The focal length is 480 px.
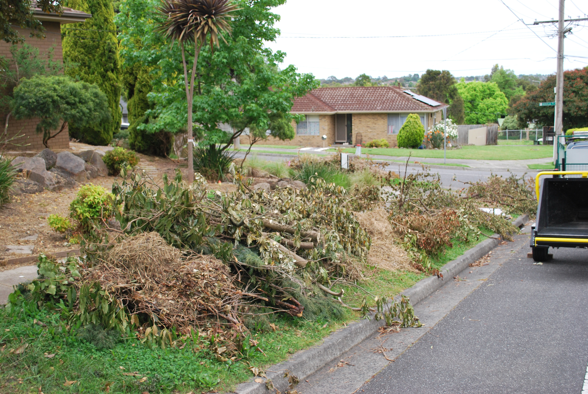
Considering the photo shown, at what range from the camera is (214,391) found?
3559 millimetres

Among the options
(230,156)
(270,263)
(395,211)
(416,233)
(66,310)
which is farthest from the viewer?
(230,156)

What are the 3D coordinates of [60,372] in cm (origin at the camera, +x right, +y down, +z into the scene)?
(-169, 126, 345)

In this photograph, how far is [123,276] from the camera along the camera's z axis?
4332mm

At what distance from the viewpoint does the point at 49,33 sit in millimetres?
15438

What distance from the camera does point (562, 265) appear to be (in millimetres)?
7762

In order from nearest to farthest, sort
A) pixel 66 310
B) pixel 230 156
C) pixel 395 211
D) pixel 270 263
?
pixel 66 310
pixel 270 263
pixel 395 211
pixel 230 156

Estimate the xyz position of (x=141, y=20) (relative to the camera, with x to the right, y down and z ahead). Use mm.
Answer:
(-4390, -5078, 13789)

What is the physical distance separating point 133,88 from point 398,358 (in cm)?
1715

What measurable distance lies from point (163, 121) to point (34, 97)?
3274mm

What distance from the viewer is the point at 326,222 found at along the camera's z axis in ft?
21.8

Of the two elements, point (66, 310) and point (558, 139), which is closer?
point (66, 310)

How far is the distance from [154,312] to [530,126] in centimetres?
7282

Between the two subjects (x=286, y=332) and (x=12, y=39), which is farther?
(x=12, y=39)

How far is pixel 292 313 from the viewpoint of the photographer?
499cm

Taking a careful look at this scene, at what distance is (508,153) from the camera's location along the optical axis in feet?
103

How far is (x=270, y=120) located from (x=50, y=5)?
671 cm

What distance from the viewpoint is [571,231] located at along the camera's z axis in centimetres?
749

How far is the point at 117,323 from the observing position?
3.87 meters

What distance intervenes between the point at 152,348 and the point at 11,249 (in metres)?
4.02

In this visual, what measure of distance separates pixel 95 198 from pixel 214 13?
508 centimetres

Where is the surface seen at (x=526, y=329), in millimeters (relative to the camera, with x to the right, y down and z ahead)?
(2535, 1444, 5211)

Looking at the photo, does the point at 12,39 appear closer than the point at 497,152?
Yes
